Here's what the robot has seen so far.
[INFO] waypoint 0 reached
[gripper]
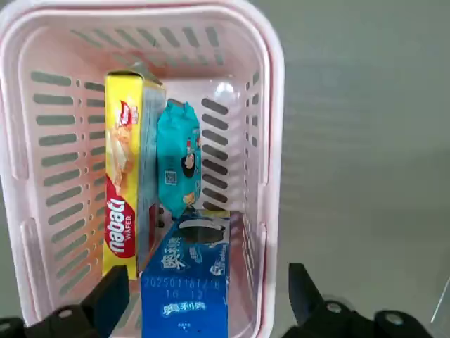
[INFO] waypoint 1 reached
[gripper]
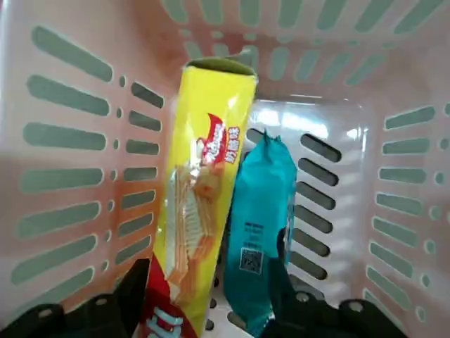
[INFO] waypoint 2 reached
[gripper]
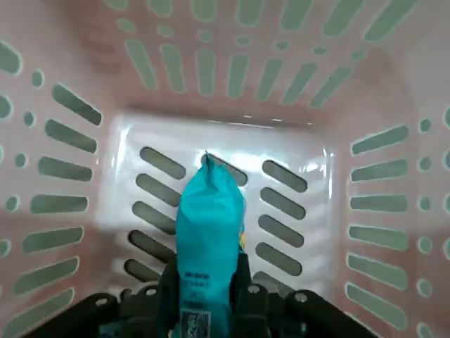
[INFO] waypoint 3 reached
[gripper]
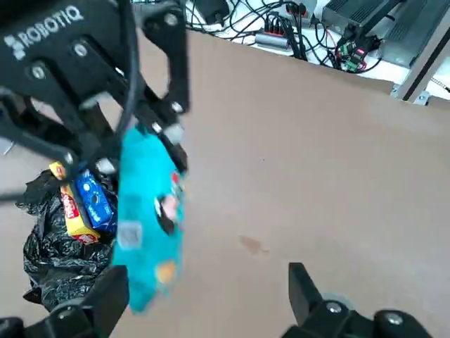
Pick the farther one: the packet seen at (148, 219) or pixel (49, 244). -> Pixel (49, 244).
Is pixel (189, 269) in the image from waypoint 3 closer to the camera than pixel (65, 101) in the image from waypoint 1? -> No.
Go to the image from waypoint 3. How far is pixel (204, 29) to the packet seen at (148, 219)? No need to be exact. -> 32 inches.
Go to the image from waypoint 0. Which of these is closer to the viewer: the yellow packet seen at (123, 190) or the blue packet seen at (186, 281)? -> The blue packet.
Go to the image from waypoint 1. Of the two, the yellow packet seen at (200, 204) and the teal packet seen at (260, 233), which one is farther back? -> The teal packet.
